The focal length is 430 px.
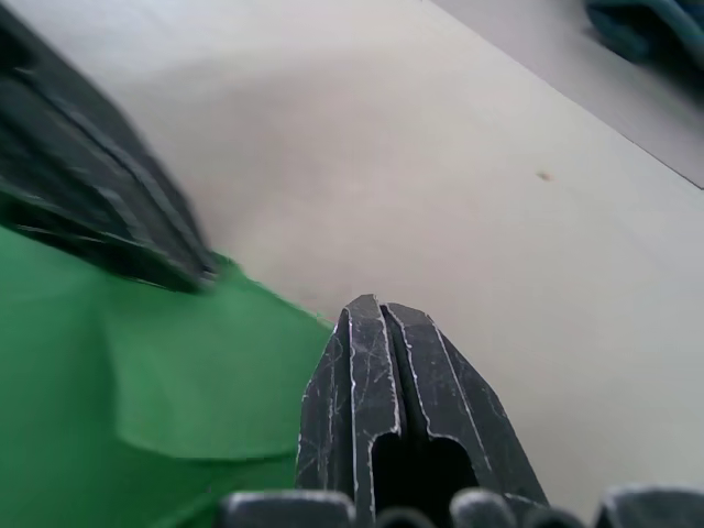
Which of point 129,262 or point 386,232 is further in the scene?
point 386,232

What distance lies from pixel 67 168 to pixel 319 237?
6.0cm

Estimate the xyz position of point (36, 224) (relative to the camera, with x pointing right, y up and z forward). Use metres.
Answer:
(-0.062, 0.007, 0.083)

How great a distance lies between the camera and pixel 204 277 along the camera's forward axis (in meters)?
0.095

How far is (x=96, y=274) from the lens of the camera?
0.328ft

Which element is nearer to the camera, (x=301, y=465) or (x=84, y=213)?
(x=301, y=465)

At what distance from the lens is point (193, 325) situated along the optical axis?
0.098 metres

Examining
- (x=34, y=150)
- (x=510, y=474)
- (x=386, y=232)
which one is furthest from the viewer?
(x=386, y=232)

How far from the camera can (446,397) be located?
64 mm

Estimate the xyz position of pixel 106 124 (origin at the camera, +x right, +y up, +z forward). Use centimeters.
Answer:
(-5.2, 2.9, 8.9)

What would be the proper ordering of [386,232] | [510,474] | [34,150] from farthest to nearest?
1. [386,232]
2. [34,150]
3. [510,474]

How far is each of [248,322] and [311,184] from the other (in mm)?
49

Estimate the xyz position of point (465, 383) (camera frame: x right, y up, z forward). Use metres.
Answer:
(0.018, -0.019, 0.067)

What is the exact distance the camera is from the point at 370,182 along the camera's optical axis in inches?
5.33

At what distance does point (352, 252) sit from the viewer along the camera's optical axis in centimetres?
11.9

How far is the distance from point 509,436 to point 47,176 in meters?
0.093

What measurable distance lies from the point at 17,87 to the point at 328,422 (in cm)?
8.5

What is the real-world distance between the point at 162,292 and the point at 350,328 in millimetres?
50

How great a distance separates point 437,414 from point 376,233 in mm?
71

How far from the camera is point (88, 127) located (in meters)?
0.086

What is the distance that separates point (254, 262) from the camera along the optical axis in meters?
0.110

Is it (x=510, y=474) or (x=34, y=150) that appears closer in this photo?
(x=510, y=474)

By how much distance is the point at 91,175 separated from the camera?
8.3cm
